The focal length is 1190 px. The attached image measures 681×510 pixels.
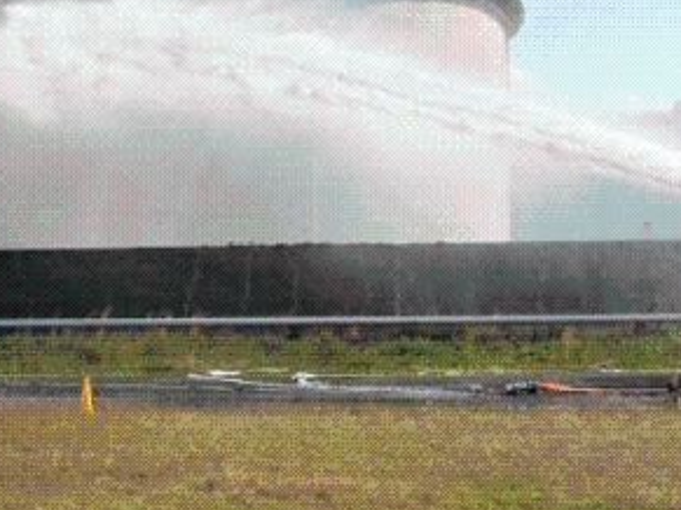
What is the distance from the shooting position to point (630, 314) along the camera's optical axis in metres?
24.6

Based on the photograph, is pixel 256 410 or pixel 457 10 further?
pixel 457 10

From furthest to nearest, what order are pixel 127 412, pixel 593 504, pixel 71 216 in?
pixel 71 216 > pixel 127 412 > pixel 593 504

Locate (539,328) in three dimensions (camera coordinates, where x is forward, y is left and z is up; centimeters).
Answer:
(2375, -396, -146)

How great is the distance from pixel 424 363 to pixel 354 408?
735cm

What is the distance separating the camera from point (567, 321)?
77.5ft

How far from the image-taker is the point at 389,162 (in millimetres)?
29226

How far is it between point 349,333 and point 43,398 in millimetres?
7817

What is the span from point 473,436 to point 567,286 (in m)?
13.5

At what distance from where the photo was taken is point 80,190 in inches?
1084

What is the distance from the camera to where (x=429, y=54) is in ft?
99.7

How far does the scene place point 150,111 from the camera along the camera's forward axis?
26861 mm

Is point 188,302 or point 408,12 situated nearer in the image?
point 188,302

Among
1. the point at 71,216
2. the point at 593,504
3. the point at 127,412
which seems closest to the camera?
the point at 593,504

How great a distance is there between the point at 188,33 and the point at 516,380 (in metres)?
11.8

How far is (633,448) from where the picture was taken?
11518 millimetres

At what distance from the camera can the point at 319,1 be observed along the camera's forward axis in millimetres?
28776

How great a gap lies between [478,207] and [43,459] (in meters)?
21.5

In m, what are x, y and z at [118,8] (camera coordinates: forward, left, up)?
(26.99, 5.08, 5.64)

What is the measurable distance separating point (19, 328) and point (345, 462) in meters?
14.6

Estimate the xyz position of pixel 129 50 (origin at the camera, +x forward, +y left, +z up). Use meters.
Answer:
(26.23, 4.67, 4.54)

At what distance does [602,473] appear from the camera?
989cm

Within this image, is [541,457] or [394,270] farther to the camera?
[394,270]
